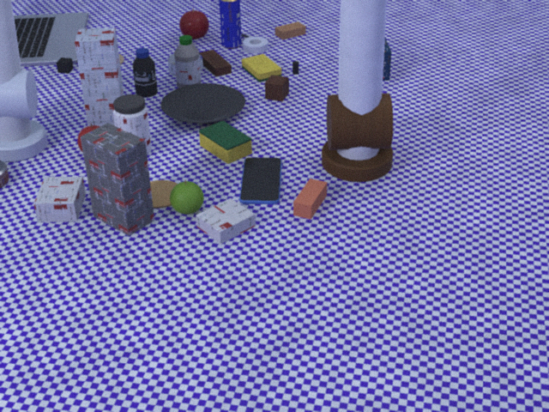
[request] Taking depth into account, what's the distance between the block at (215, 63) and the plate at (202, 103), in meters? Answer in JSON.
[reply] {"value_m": 0.17}
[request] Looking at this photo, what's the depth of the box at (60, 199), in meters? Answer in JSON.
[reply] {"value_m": 1.56}
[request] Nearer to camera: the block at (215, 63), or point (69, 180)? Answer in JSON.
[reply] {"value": "point (69, 180)"}
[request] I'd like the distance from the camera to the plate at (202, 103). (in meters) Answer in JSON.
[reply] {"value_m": 1.95}
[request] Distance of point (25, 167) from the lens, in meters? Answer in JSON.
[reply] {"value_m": 1.73}
